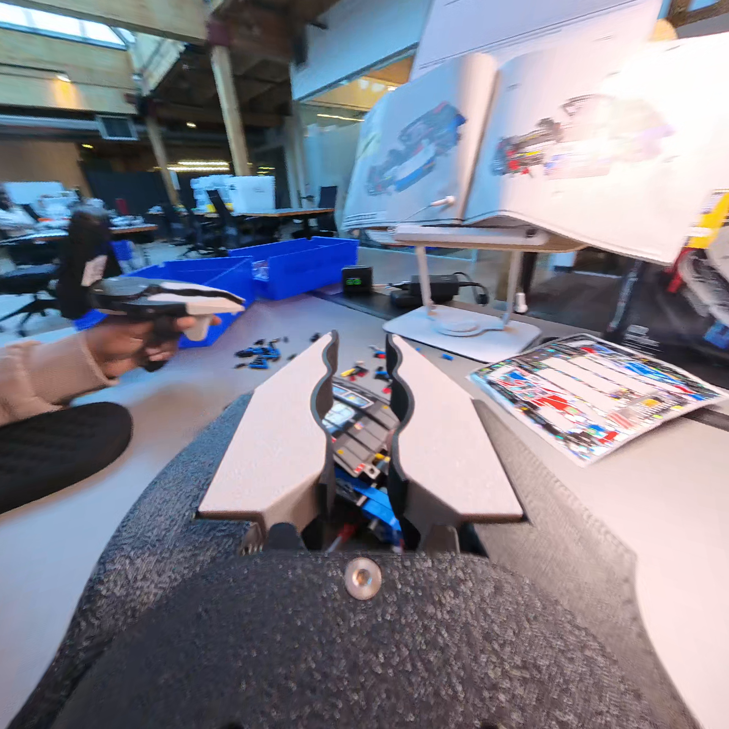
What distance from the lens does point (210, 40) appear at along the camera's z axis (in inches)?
164.43

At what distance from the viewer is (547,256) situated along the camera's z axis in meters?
3.838

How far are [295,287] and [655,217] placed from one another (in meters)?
0.649

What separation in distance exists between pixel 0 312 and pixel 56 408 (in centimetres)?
433.6

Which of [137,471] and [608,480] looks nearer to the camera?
[608,480]

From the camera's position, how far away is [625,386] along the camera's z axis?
0.320 m

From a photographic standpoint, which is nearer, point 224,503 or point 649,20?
point 224,503

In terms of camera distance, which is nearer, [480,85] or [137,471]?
[137,471]

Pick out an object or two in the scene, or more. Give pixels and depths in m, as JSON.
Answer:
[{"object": "car", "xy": [361, 429], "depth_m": 0.223}]

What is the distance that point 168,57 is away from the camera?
4909 millimetres

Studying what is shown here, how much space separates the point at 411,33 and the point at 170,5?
10.080 ft

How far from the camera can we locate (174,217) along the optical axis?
16.205ft

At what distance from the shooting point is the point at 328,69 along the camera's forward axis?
460.8cm

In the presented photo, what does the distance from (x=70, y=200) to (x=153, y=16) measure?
2.512 metres

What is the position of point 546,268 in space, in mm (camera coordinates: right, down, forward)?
(2080, -1097, 3487)

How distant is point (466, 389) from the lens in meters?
0.372

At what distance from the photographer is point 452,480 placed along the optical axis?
0.069m

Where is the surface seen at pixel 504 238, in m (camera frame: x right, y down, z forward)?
(0.170, -0.153, 0.373)
